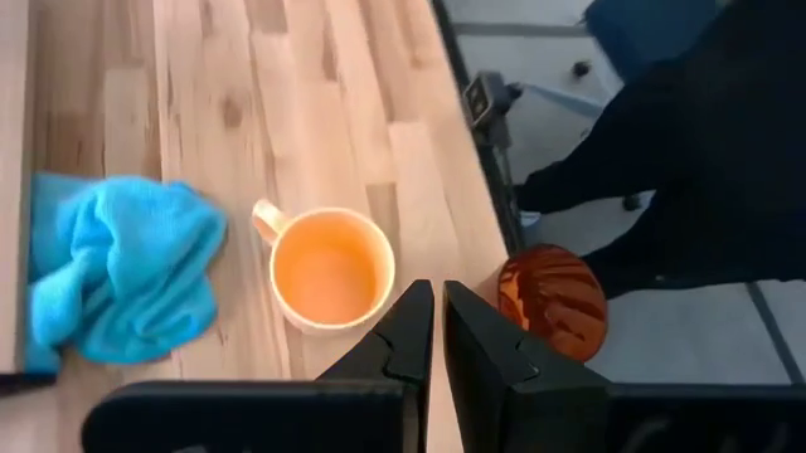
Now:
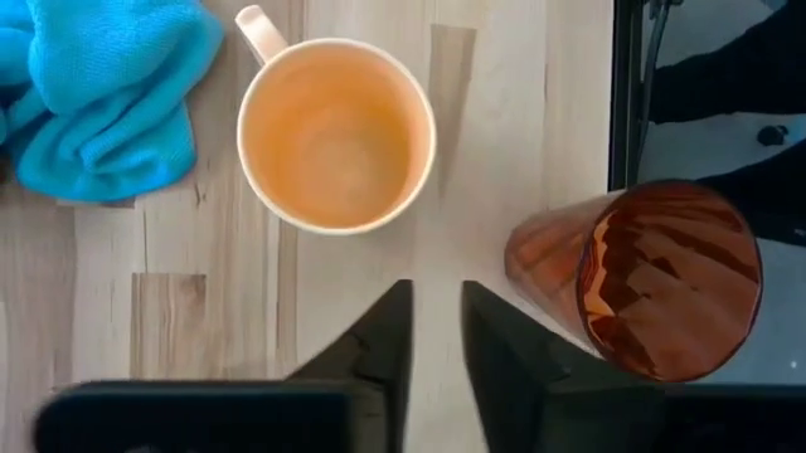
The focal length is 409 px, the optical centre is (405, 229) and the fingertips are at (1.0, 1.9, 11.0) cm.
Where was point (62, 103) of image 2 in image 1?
[125, 288]
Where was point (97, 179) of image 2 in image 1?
[143, 342]
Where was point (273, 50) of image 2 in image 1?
[282, 224]
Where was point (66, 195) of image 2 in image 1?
[119, 360]
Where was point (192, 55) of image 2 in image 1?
[209, 239]
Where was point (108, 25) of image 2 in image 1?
[159, 229]
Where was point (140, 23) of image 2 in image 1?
[178, 223]
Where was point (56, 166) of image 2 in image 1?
[111, 339]
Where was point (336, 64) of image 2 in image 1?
[319, 224]
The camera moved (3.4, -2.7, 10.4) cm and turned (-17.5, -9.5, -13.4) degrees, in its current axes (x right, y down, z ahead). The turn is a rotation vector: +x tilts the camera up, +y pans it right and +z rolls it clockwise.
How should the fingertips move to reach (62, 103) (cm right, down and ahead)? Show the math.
Same point in image 1: (125, 288)
Lens distortion: small
With the camera's turn undone = (125, 288) rotated by (17.5, 9.5, 13.4) degrees = (218, 108)
Shift in x = 218 - 62 = 156 px
Pixels from centre = 218 - 405 = -187 px
Depth = (focal length · move right - pixels from centre · move ahead) / shift = (409 · 3.4 - (-187) · 10.4) / 156 = (1390.6 - (-1944.8)) / 156 = 3335.4 / 156 = 21.4 cm
Right of the camera ≈ -18.3 cm
Down from the camera ≈ -6.6 cm
Offset = (right, down, depth) - fingertips = (-18.3, -6.6, 21.4) - (1.0, 1.9, 11.0) = (-19.3, -8.5, 10.4) cm
Would closing now pinch that exact spot? no
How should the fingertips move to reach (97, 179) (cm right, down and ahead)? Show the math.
Same point in image 1: (143, 342)
Lens distortion: small
With the camera's turn undone = (143, 342) rotated by (17.5, 9.5, 13.4) degrees = (230, 162)
Shift in x = 230 - 97 = 133 px
Pixels from centre = 230 - 405 = -175 px
Depth = (focal length · move right - pixels from centre · move ahead) / shift = (409 · 3.4 - (-175) · 10.4) / 133 = (1390.6 - (-1820)) / 133 = 3210.6 / 133 = 24.1 cm
Right of the camera ≈ -18.4 cm
Down from the camera ≈ -3.0 cm
Offset = (right, down, depth) - fingertips = (-18.4, -3.0, 24.1) - (1.0, 1.9, 11.0) = (-19.4, -4.9, 13.1) cm
Would closing now pinch that exact spot? no
